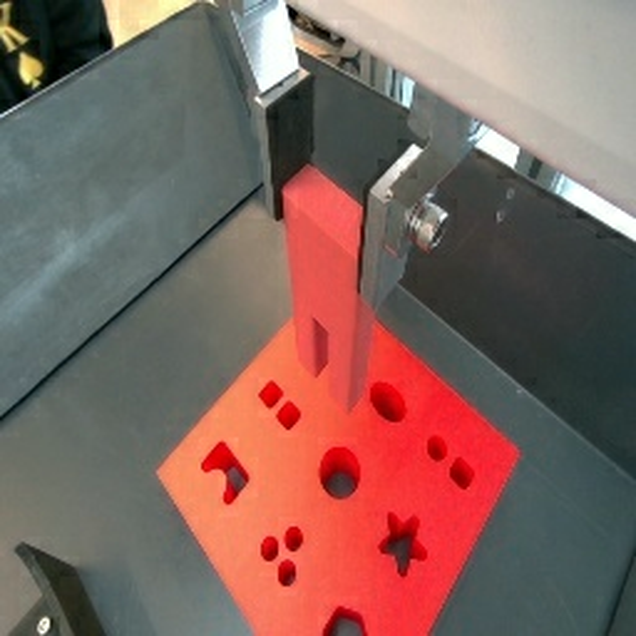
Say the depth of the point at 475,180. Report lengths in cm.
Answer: 36.0
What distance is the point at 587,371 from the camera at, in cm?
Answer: 35.8
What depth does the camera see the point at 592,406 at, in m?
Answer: 0.369
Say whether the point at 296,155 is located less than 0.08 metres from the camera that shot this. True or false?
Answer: False.
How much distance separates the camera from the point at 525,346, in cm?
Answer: 39.7
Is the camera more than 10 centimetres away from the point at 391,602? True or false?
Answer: True.
